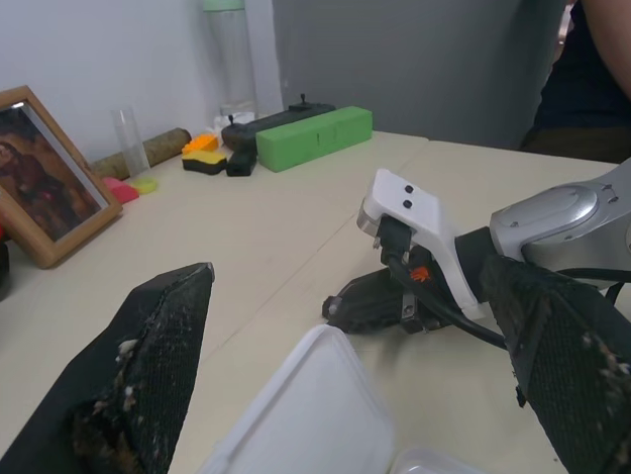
| camera-to-point 533,97 distance | 880 mm |
| direct distance point 245,92–point 376,326 | 608 mm |
| point 356,298 depth estimate | 291 mm |
